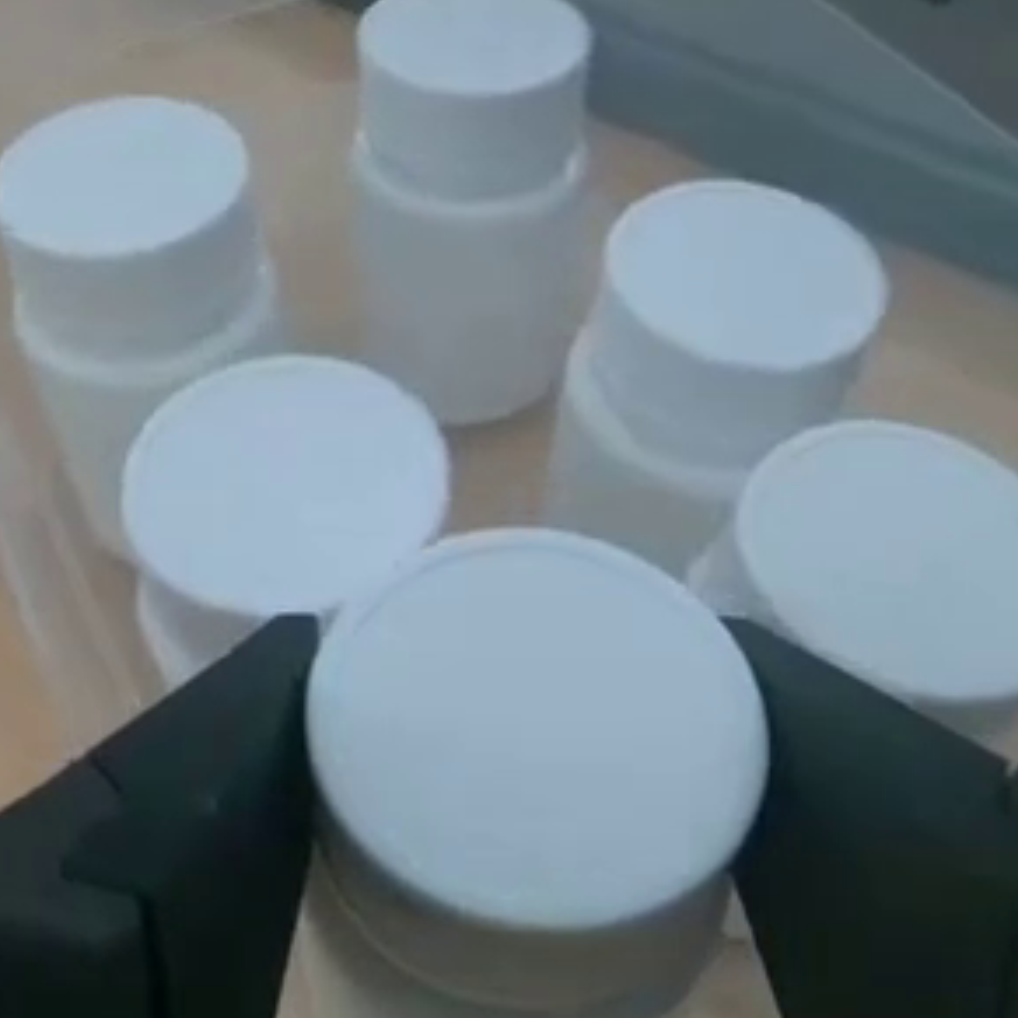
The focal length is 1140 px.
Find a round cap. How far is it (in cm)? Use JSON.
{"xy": [117, 183], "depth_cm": 15.6}
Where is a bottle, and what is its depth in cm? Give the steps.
Position in the image: (467, 159)
Edges: (358, 201), (585, 201)
Size in the image = 585 - 358 = 227 px
True size ≈ 3.7 cm
Depth = focal length × true size / size in the image = 1140 × 3.7 / 227 = 18.6 cm
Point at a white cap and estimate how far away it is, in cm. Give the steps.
Position in the image: (467, 40)
Edges: (362, 87), (582, 87)
Size in the image = 582 - 362 = 220 px
True size ≈ 3.4 cm
Depth = focal length × true size / size in the image = 1140 × 3.4 / 220 = 17.6 cm
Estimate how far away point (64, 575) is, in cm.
20.2
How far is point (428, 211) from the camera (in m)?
0.183
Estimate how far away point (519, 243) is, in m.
0.185
